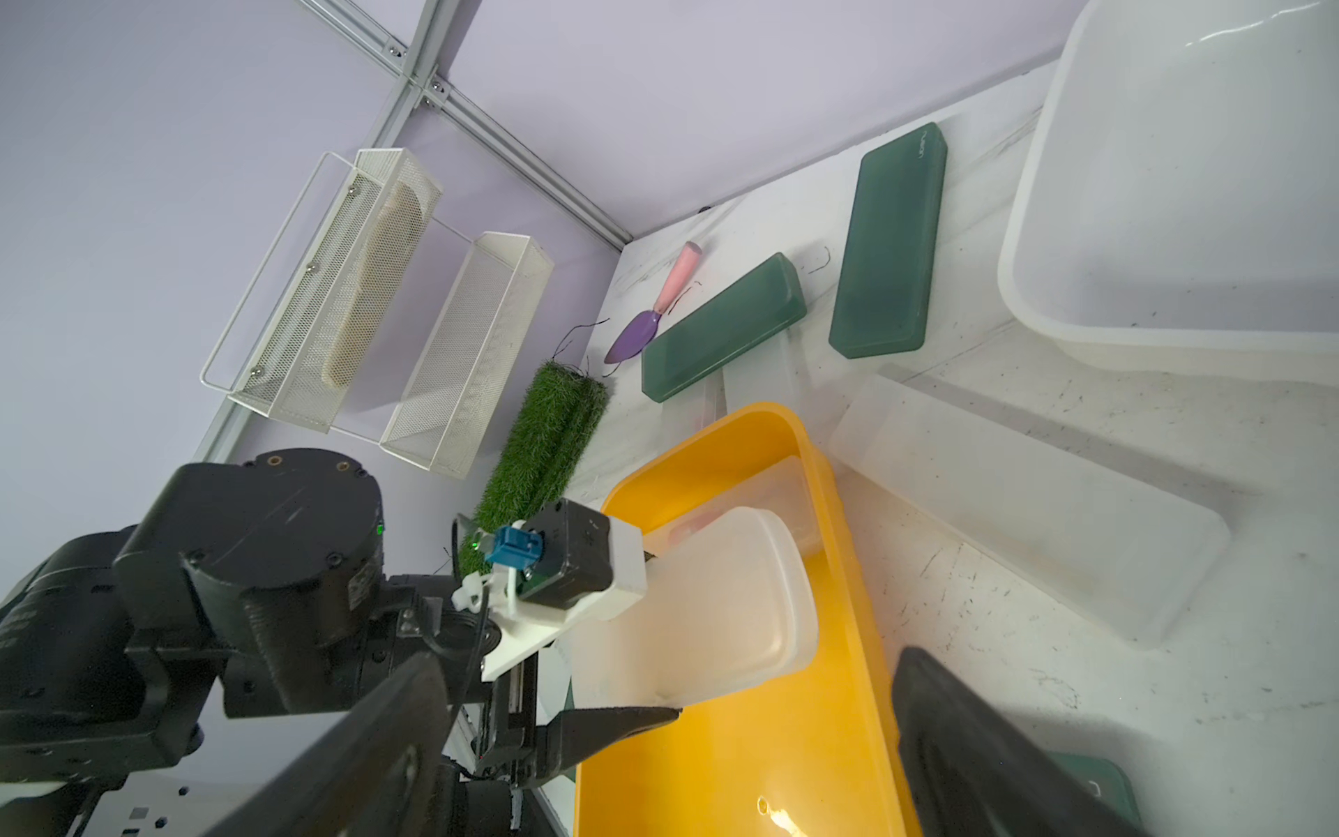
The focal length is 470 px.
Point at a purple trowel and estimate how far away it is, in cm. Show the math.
Location: (644, 323)
Edges: (617, 363), (700, 248)
Size in the image = sqrt((700 - 617)^2 + (363 - 248)^2) = 142 px
Physical size ≈ 19.7 cm
Depth = focal length * physical size / size in the image = 470 * 19.7 / 142 = 65.2 cm
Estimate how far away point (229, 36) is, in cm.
57.6
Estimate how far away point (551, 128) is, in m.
0.72
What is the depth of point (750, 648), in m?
0.22
